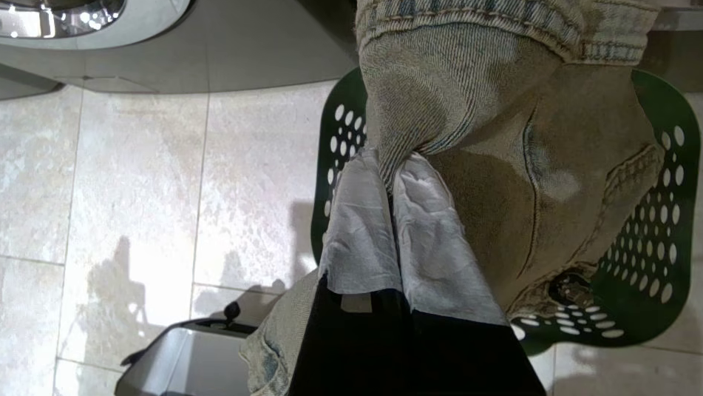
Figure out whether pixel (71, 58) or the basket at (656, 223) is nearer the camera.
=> The basket at (656, 223).
